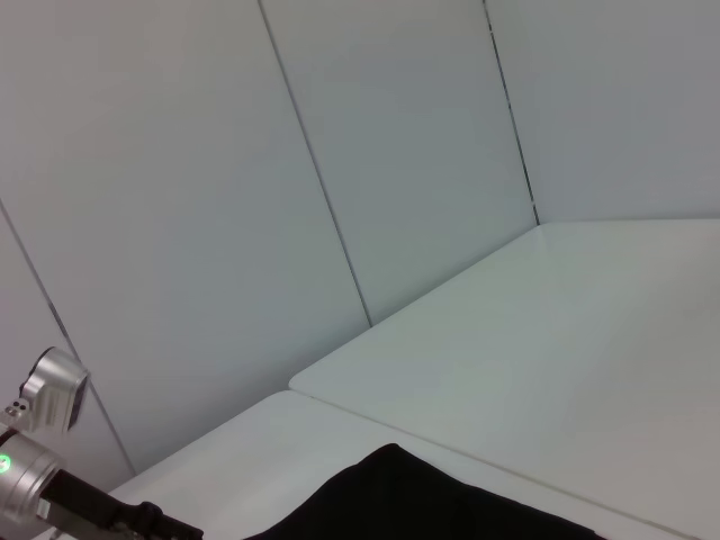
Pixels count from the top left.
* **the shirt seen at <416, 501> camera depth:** 0.589 metres.
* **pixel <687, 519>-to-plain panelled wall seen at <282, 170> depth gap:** 0.456 metres.
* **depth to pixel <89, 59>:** 0.794 metres.
